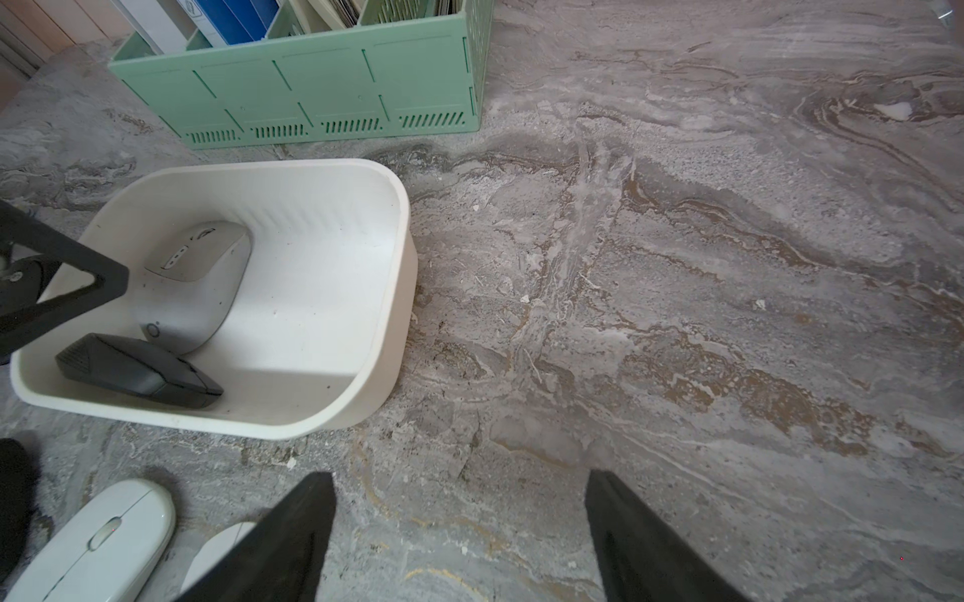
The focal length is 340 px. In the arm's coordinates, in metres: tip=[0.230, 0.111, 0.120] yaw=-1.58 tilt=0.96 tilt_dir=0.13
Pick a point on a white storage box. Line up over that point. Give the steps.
White storage box: pixel (303, 354)
Spot straight below the gripper: (501, 488)
Error right in the picture ≈ -0.142 m
Error up in the picture ≈ 0.080 m
Picture right, in the arm's axes = (cos(yaw), sin(yaw)) = (cos(-1.58), sin(-1.58)) = (-0.009, -1.000)
Picture up, in the arm's axes = (-sin(yaw), cos(yaw)) = (1.000, -0.009)
Move = error right × picture right + error up × picture up = -0.142 × (-0.009, -1.000) + 0.080 × (1.000, -0.009) = (0.081, 0.141) m
Goal = tip + move = (0.230, 0.111) + (0.081, 0.141) = (0.311, 0.252) m
Distance to move = √(0.081² + 0.141²) = 0.163 m
Lined up to begin with (within 0.02 m)? 0.163 ≥ 0.02, so no
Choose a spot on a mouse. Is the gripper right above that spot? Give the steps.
Mouse: pixel (186, 283)
Spot straight below the gripper: (501, 488)
Error right in the picture ≈ -0.224 m
Error up in the picture ≈ 0.123 m
Picture right, in the arm's axes = (cos(yaw), sin(yaw)) = (cos(-1.58), sin(-1.58)) = (-0.009, -1.000)
Picture up, in the arm's axes = (-sin(yaw), cos(yaw)) = (1.000, -0.009)
Move = error right × picture right + error up × picture up = -0.224 × (-0.009, -1.000) + 0.123 × (1.000, -0.009) = (0.125, 0.223) m
Goal = tip + move = (0.230, 0.111) + (0.125, 0.223) = (0.355, 0.334) m
Distance to move = √(0.125² + 0.223²) = 0.256 m
Lined up (within 0.02 m)? 0.256 ≥ 0.02, so no
